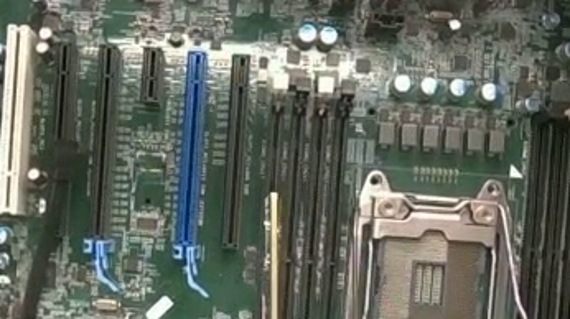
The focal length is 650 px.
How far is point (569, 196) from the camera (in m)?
0.31
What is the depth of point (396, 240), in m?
0.31
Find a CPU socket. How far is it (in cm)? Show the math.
Pixel: (429, 283)
Edge pixels: (347, 277), (508, 290)
Span in the image = √((508 - 347)² + (290 - 277)²) = 162 px
True span ≈ 7.8 cm
Depth = focal length · true span / span in the image = 650 · 7.8 / 162 = 31.3 cm
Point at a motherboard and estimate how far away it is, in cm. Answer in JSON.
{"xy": [303, 119], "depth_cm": 30.7}
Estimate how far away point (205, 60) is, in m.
0.30
